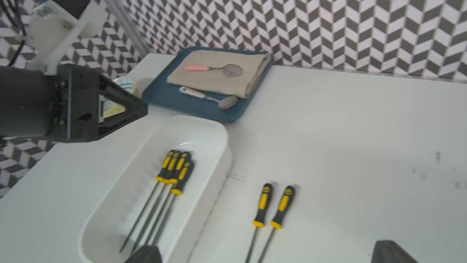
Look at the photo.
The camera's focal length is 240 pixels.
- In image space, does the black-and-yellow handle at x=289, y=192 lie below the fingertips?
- No.
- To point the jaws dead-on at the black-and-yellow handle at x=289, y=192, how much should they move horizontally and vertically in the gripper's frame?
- Move 58 millimeters to the right and 177 millimeters down.
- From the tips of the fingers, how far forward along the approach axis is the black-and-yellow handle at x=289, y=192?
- The black-and-yellow handle at x=289, y=192: 215 millimeters.
